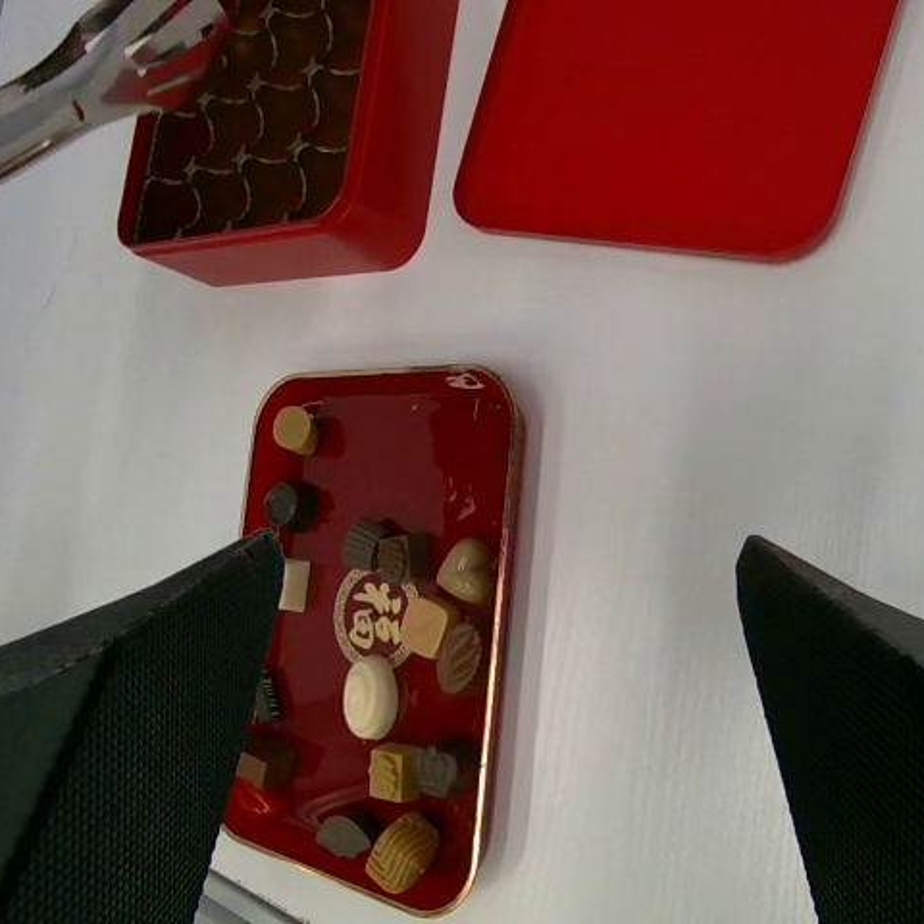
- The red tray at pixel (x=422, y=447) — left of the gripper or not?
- Yes.
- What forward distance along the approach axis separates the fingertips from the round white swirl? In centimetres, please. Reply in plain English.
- The fingertips would draw even with the round white swirl after a forward move of 6.0 cm.
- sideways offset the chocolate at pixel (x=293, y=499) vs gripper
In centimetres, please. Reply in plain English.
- Measured sideways from the fingers, the position of the chocolate at pixel (x=293, y=499) is 11.6 cm to the left.
